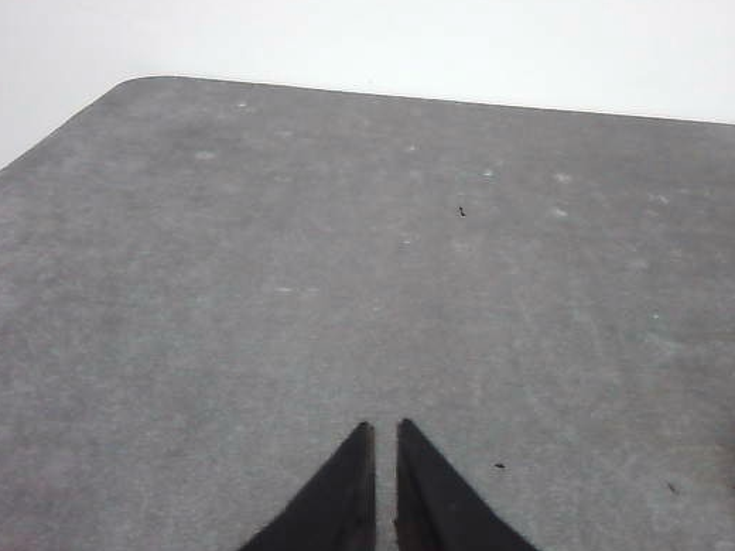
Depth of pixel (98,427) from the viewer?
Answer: About 27.6 cm
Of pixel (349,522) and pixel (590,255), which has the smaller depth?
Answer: Pixel (349,522)
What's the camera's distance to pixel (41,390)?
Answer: About 29.3 cm
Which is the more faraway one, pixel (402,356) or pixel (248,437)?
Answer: Pixel (402,356)
